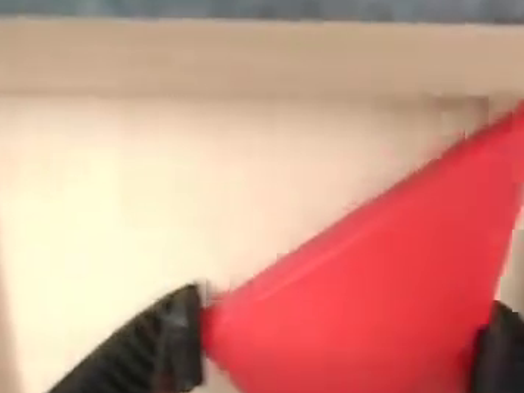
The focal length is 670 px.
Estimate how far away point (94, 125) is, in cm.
11.7
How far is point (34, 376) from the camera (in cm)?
13.6
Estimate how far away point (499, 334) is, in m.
0.116
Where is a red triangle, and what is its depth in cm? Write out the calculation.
Pixel: (346, 342)
Edge pixels: (266, 270), (474, 332)
Apparent span = √((474 − 266)² + (332 − 270)²) = 217 px
Actual span ≈ 4.0 cm
Depth = focal length × actual span ÷ apparent span = 670 × 4.0 ÷ 217 = 12.4 cm
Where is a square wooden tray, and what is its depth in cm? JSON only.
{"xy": [81, 168], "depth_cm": 11.9}
